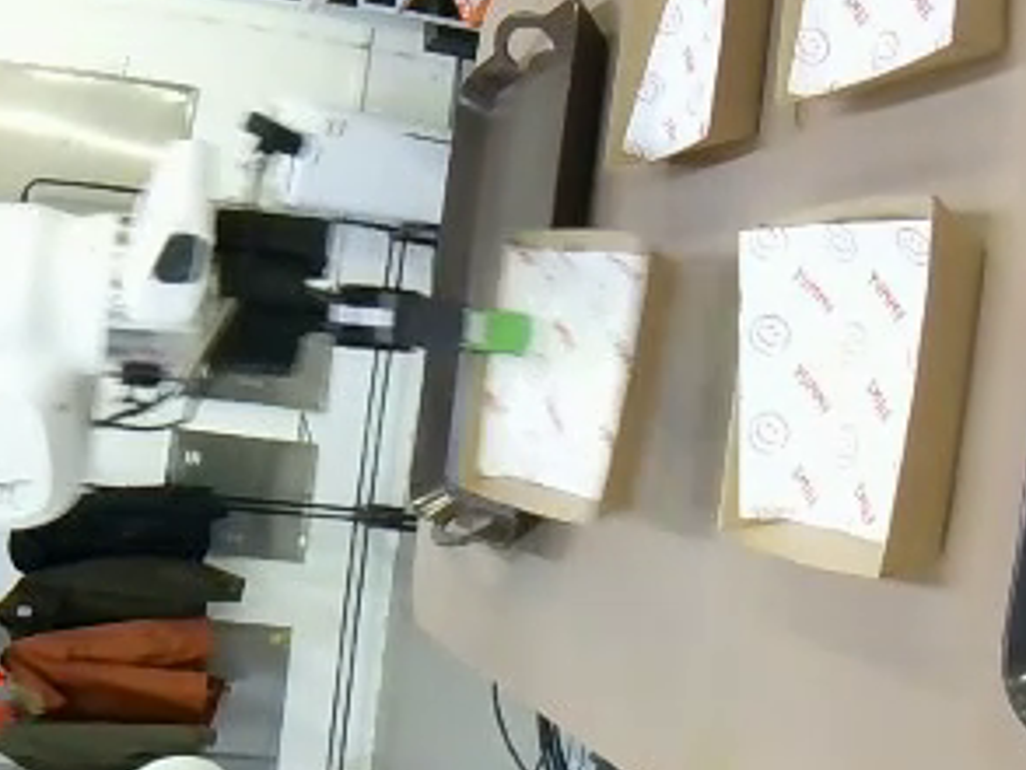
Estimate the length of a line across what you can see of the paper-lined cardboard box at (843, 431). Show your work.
Real size ≈ 15.1 cm
Endpoints: (824, 567), (876, 203)
Size in the image = √((876 − 824)² + (567 − 203)²) = 368 px
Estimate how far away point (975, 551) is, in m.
0.45
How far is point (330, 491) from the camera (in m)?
4.40
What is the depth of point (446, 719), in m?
3.90
